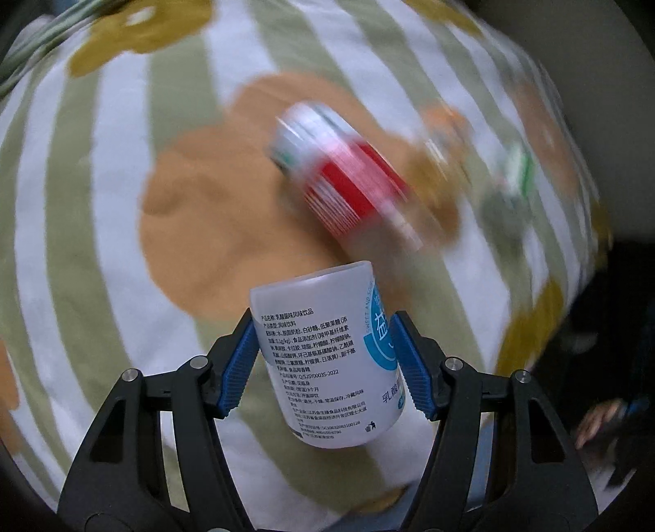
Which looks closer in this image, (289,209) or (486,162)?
(289,209)

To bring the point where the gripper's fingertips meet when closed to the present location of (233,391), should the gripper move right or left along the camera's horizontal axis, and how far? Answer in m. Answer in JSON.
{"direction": "left", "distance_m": 0.031}

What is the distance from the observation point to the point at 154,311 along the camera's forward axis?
149 mm

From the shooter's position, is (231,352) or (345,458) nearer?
(231,352)

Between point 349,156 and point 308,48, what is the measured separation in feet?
0.632

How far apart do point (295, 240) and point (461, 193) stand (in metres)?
0.178

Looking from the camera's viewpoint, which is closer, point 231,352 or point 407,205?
point 231,352

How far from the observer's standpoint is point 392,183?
0.144m

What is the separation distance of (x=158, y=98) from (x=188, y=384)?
247 millimetres

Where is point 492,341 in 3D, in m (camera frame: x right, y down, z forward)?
(0.172, 0.088, 0.210)

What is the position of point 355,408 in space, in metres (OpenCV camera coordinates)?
(0.011, 0.058, 0.083)

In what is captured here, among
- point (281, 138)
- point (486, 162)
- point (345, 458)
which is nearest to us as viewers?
point (281, 138)

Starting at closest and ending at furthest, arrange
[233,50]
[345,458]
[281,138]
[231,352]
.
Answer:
[231,352]
[281,138]
[345,458]
[233,50]

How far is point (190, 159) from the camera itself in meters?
0.172

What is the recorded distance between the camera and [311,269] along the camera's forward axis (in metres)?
0.183

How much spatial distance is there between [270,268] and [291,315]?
3.90 inches

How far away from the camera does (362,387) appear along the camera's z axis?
0.084 m

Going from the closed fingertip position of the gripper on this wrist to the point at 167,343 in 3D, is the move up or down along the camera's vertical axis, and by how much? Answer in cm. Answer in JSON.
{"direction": "down", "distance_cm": 2.8}

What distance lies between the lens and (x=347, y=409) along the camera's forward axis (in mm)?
82

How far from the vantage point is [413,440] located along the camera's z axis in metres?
0.179

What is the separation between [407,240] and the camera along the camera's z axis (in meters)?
0.145

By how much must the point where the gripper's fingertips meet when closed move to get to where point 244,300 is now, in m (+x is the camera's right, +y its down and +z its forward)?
(-0.057, -0.004, 0.038)

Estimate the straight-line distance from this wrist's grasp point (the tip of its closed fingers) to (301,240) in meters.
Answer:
0.074

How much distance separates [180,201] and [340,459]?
0.247 m

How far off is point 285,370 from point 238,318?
90 mm

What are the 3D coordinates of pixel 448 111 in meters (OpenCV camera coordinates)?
(0.114, -0.135, 0.188)

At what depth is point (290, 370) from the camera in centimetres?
8.6
